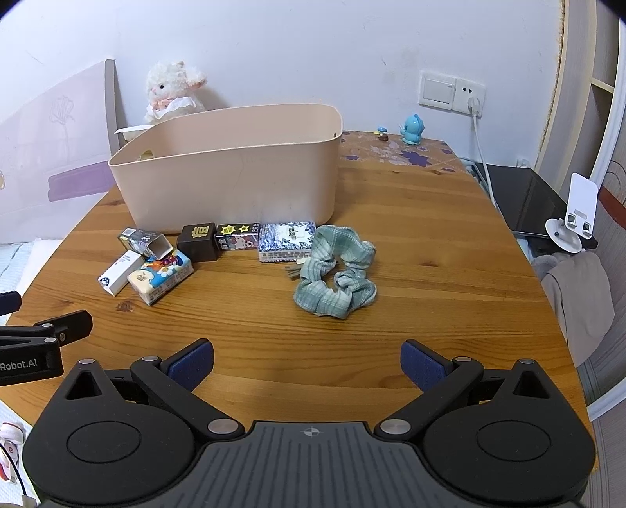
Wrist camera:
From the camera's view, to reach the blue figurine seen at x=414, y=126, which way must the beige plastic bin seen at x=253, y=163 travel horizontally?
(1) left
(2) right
2
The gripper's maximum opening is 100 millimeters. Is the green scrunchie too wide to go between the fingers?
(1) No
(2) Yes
1
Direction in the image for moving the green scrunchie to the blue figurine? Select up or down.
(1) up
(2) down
1
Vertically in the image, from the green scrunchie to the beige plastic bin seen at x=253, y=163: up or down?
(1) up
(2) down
1
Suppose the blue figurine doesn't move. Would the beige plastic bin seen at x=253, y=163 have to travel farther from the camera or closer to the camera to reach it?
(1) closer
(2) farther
2
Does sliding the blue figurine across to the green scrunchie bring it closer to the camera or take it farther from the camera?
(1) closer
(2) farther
1
